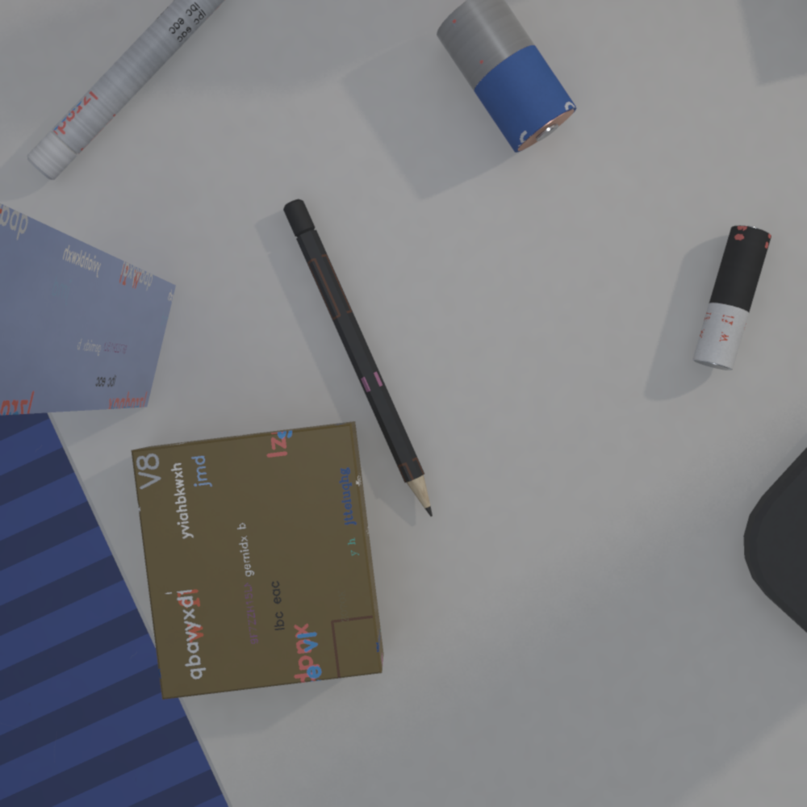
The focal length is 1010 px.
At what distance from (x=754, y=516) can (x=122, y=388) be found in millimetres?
225

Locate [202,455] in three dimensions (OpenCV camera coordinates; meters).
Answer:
(-0.068, 0.018, 0.341)

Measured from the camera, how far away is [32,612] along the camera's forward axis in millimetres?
1008

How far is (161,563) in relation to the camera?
0.34 metres

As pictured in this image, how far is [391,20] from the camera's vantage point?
366 mm

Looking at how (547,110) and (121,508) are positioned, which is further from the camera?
(121,508)

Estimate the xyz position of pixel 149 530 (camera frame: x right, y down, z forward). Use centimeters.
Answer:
(-8.6, 4.3, 34.1)

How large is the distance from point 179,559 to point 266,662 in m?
0.05

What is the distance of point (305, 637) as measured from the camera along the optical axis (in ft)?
1.12

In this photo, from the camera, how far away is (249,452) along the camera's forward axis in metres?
0.34

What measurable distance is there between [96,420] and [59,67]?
13.0cm

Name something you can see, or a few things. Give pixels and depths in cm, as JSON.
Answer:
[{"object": "battery", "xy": [506, 71], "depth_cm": 34.1}]

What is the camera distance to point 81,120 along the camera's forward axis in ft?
1.16

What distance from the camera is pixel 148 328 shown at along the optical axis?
0.34m

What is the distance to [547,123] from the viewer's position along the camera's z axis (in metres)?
0.34

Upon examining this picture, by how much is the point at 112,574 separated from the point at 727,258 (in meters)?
0.80

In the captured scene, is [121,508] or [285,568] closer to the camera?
[285,568]

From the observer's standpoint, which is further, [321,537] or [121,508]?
[121,508]
